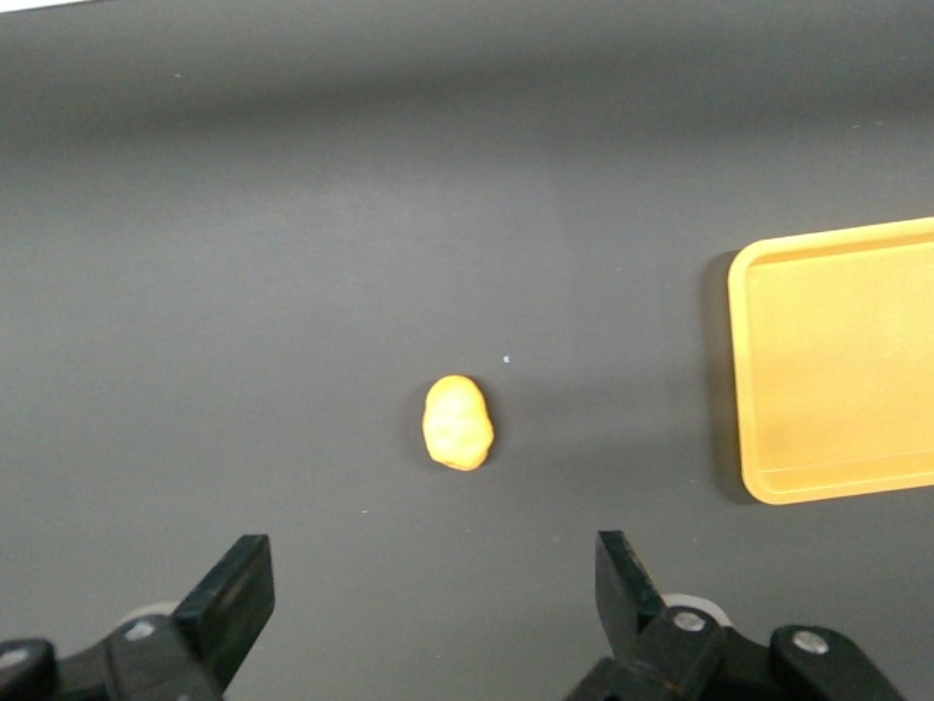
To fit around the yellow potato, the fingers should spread 6.5 cm.
